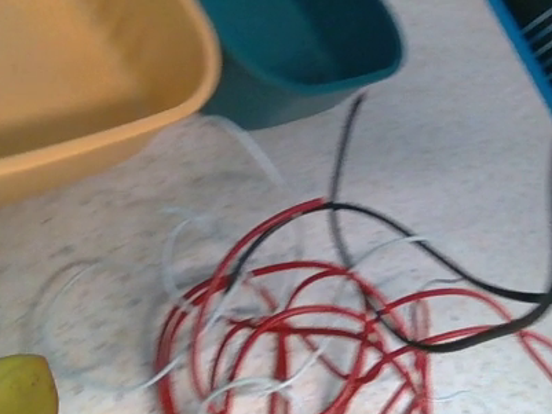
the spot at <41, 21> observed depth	11.3 in
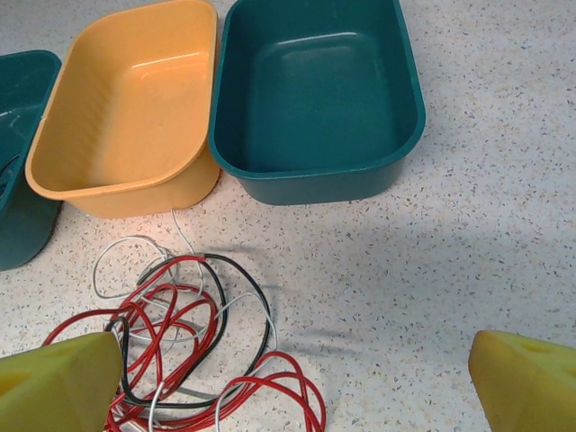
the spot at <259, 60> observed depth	15.6 in
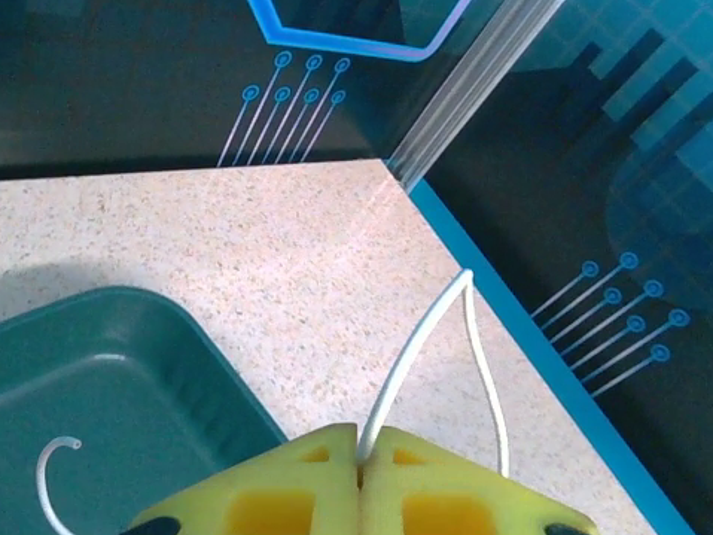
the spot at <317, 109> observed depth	23.6 in
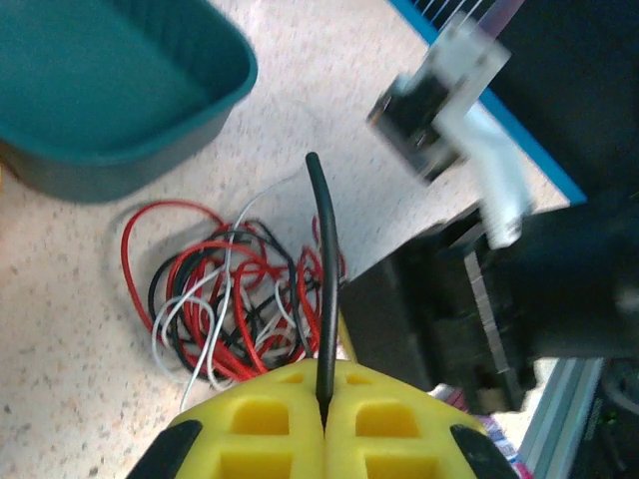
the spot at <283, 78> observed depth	14.2 in
